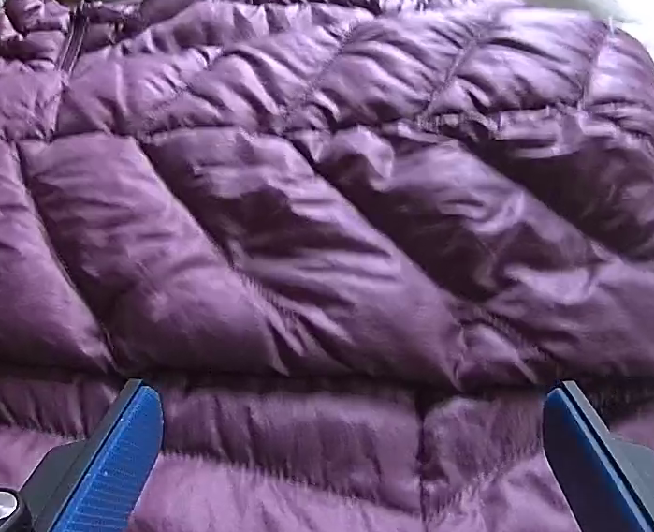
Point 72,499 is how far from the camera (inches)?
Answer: 3.1
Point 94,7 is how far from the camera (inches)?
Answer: 10.9
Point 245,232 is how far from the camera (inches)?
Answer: 6.7
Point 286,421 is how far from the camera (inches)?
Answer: 5.5
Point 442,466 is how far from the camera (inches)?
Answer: 5.2
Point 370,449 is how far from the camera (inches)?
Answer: 5.3
